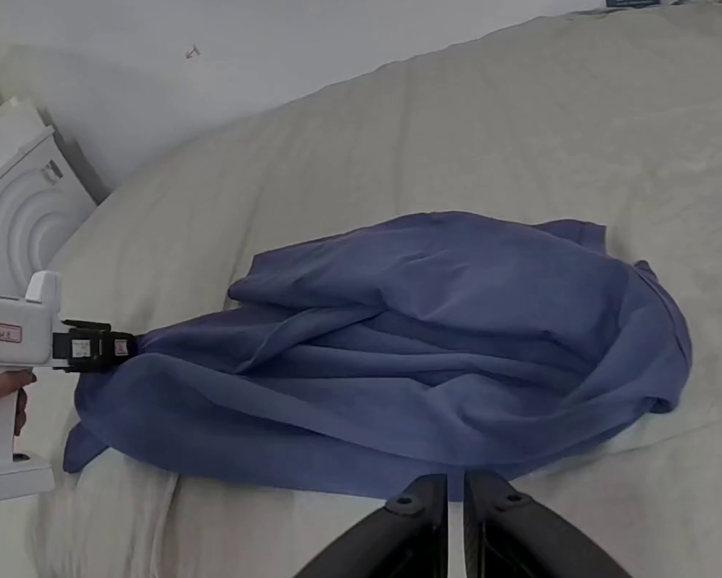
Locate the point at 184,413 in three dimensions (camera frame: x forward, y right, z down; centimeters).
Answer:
(31.4, -14.8, 9.8)

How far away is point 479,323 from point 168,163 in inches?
45.25

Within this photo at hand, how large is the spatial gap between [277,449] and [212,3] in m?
1.255

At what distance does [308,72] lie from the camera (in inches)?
44.17

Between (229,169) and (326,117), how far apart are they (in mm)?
214

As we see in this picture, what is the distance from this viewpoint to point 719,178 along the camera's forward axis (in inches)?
10.60

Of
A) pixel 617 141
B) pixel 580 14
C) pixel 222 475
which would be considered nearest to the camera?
pixel 222 475

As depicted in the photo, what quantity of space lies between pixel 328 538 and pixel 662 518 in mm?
188

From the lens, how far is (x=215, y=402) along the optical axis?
0.301 meters

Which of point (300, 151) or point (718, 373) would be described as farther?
point (300, 151)

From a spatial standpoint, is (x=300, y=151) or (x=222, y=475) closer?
(x=222, y=475)

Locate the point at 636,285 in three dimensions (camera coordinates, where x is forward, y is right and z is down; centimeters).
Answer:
(19.3, 15.2, -0.3)

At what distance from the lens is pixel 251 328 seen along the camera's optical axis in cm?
35.0

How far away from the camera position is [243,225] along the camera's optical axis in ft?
1.797

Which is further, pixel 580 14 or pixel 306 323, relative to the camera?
pixel 580 14

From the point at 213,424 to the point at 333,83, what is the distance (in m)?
1.089

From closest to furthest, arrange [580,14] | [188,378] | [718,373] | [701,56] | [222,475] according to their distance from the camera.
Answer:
1. [718,373]
2. [222,475]
3. [188,378]
4. [701,56]
5. [580,14]

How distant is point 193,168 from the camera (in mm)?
914

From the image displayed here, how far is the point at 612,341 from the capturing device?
0.638 feet

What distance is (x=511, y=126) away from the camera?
1.531 ft

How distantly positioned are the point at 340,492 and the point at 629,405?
175 mm

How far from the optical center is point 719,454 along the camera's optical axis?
0.148 metres

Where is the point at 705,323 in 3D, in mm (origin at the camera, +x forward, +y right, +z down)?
(199, 218, 22)
